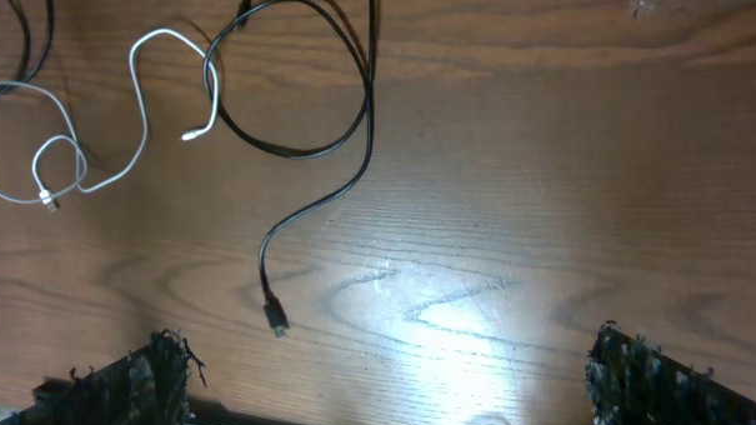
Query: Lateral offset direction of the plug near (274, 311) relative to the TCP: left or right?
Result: left
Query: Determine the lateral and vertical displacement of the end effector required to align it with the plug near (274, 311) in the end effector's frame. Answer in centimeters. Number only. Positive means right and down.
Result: [-11.6, 20.4]
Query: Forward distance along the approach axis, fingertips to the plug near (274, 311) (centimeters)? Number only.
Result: 29.5
